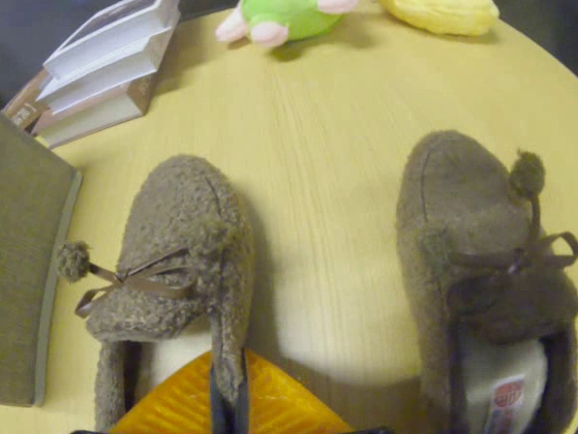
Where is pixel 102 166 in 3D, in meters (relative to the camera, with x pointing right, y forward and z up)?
(-0.199, 0.297, 0.067)

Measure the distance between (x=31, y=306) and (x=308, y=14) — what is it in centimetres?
42.5

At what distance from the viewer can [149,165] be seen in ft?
0.928

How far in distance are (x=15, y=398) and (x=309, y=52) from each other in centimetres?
49.3

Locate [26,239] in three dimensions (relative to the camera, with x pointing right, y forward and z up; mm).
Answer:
(-221, 202, -19)

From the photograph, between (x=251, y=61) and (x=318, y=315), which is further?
(x=251, y=61)

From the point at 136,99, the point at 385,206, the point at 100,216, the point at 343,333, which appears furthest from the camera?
the point at 136,99

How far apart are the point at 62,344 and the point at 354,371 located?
229mm

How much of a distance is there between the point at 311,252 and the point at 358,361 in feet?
0.283

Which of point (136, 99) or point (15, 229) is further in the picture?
point (136, 99)

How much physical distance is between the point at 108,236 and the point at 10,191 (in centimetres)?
10.4

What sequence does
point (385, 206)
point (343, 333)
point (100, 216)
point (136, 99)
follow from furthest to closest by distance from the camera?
point (136, 99), point (100, 216), point (385, 206), point (343, 333)

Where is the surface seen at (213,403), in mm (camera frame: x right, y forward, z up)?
(-24, 92, -75)

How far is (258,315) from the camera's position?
190 millimetres

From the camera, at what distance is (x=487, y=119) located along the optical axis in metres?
0.237

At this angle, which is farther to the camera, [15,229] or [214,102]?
[214,102]

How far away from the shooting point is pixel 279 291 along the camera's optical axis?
0.197m

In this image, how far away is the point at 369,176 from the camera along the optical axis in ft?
0.760

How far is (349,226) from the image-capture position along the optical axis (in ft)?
0.701

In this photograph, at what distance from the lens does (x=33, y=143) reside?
0.220 m

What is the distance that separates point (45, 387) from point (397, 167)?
0.360 metres

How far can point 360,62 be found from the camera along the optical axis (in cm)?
30.1

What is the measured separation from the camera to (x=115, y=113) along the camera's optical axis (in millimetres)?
311
